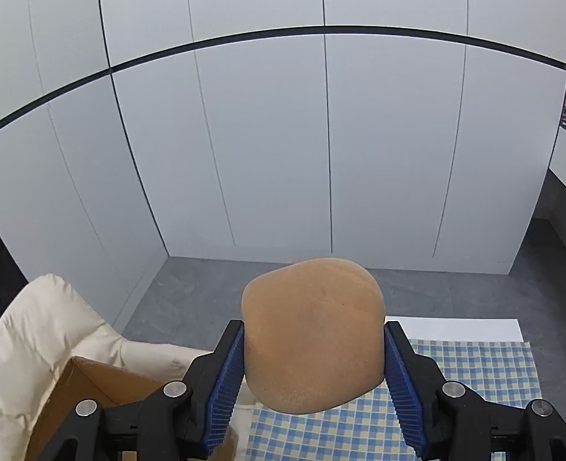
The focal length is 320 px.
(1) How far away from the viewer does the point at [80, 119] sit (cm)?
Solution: Approx. 99.3cm.
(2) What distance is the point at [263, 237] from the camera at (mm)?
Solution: Approx. 1470mm.
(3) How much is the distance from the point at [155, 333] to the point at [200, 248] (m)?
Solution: Approx. 0.510m.
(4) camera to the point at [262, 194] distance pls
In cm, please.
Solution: Approx. 133.0cm.
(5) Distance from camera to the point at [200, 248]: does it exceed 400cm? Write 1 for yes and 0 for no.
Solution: 0
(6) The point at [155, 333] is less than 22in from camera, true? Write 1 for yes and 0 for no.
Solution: 0
